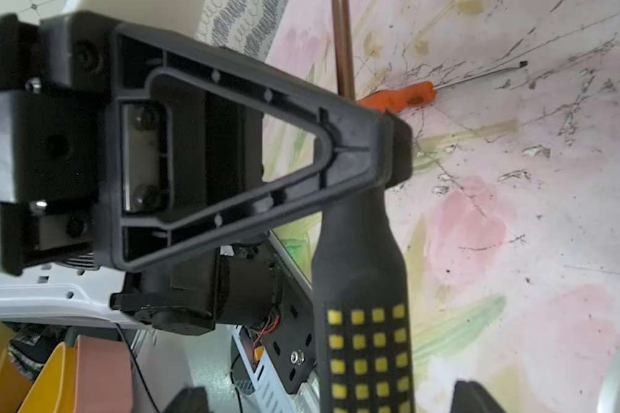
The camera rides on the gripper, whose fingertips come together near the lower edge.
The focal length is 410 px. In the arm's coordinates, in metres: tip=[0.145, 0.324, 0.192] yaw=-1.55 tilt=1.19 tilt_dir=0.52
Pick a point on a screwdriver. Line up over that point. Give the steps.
Screwdriver: at (364, 341)
Where the gripper would land: (344, 406)
Offset right in the picture ≈ 0.007 m
Offset up in the picture ≈ 0.013 m
Picture right, in the arm's axes = (cos(yaw), sin(yaw)) = (cos(-1.55), sin(-1.55)) = (0.021, -1.000)
Picture up, in the arm's axes = (-sin(yaw), cos(yaw)) = (1.000, 0.021)
Move = offset right × picture right + offset up × picture up = 0.007 × (0.021, -1.000) + 0.013 × (1.000, 0.021) = (0.013, -0.007) m
Target = tip + move = (0.145, 0.324) + (0.013, -0.007) = (0.158, 0.317) m
Distance to move = √(0.013² + (-0.007)²) = 0.015 m
Lined up before moving (within 0.02 m)? 0.015 < 0.02, so yes
